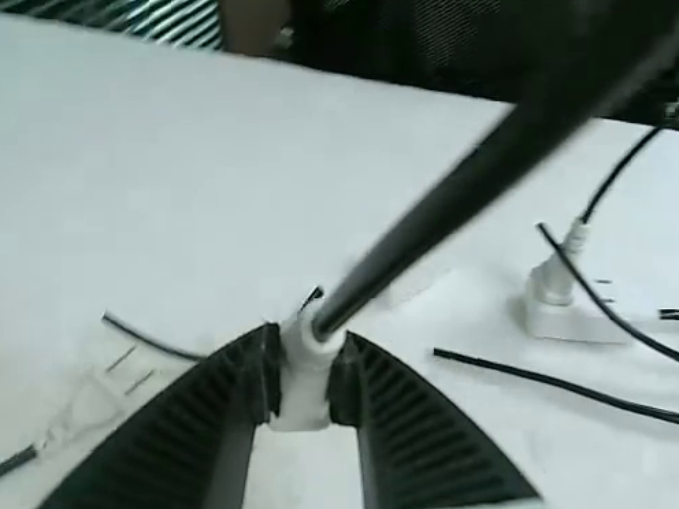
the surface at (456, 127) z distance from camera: 42.2 cm.
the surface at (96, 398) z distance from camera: 26.2 cm.
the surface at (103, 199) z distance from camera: 36.1 cm.
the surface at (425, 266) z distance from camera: 32.2 cm.
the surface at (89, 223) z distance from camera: 34.4 cm.
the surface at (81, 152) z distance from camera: 39.6 cm.
